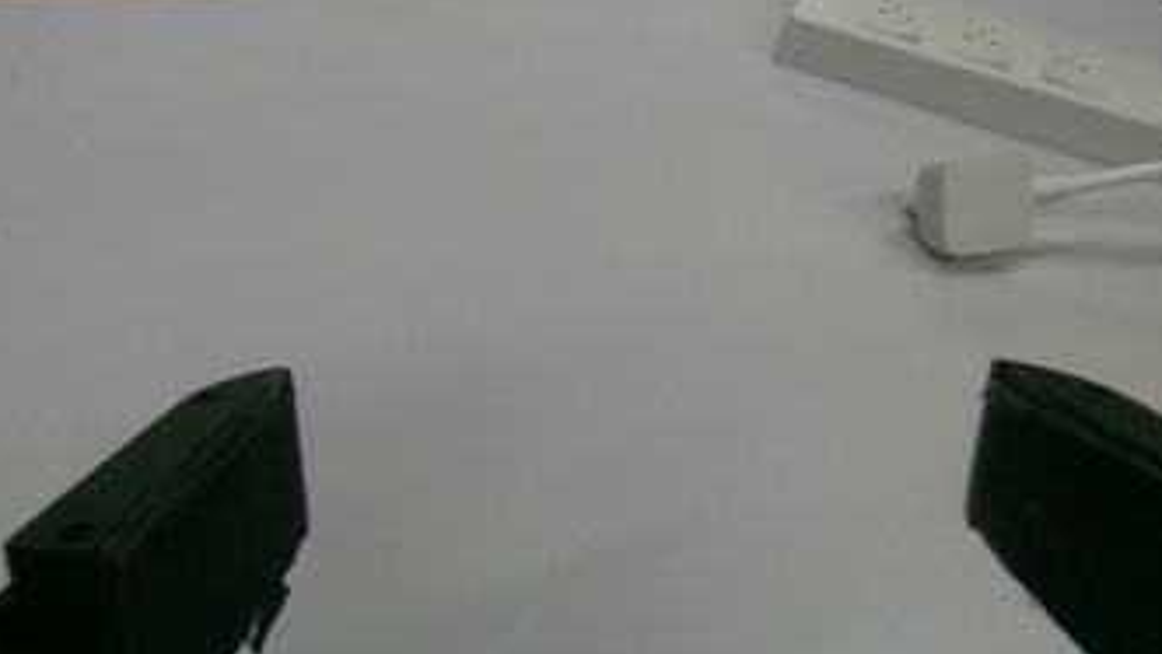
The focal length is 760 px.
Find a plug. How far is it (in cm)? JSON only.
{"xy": [974, 190], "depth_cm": 26.9}
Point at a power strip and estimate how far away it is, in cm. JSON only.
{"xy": [1090, 99], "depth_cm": 34.8}
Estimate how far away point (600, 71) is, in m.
0.356
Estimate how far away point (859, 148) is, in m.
0.336
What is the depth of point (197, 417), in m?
0.079
